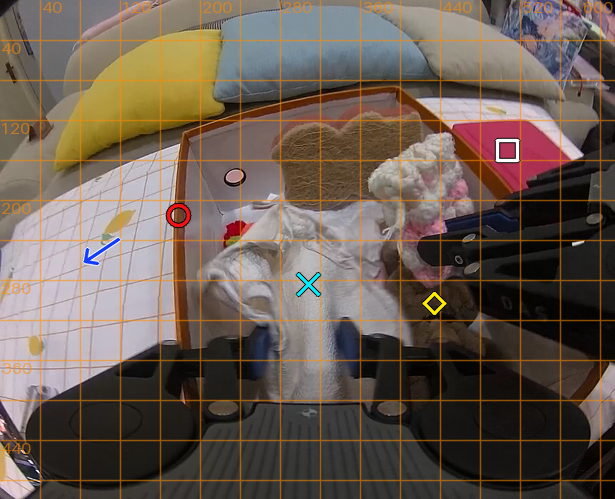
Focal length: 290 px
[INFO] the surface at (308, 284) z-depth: 15.7 centimetres.
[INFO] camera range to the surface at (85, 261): 30.4 centimetres.
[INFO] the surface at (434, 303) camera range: 18.1 centimetres.
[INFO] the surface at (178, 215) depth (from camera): 16.3 centimetres.
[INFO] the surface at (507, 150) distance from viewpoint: 17.5 centimetres.
